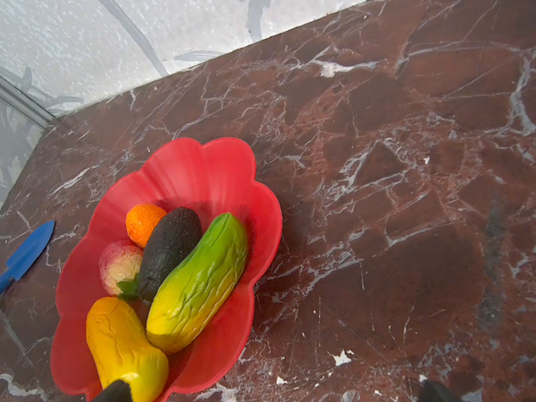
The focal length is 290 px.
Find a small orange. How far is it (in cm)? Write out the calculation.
Position in the image: (143, 222)
Edge pixels: (130, 238), (153, 204)
Size in the image = sqrt((153 - 130)^2 + (238 - 204)^2) = 41 px
Real size: about 4.2 cm
Depth = focal length * real size / size in the image = 290 * 4.2 / 41 = 29.7 cm
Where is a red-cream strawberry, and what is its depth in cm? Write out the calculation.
Position in the image: (119, 264)
Edge pixels: (113, 295), (124, 240)
Size in the image = sqrt((124 - 113)^2 + (295 - 240)^2) = 56 px
Real size: about 5.3 cm
Depth = focal length * real size / size in the image = 290 * 5.3 / 56 = 27.4 cm
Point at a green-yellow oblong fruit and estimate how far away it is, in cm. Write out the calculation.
Position in the image: (199, 280)
Edge pixels: (176, 266), (223, 303)
Size in the image = sqrt((223 - 176)^2 + (303 - 266)^2) = 60 px
Real size: about 5.0 cm
Depth = focal length * real size / size in the image = 290 * 5.0 / 60 = 24.2 cm
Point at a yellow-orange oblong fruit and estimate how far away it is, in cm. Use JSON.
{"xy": [124, 352], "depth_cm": 21.9}
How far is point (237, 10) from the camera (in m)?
0.438
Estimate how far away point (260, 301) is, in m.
0.259
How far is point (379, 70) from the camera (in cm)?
31.1
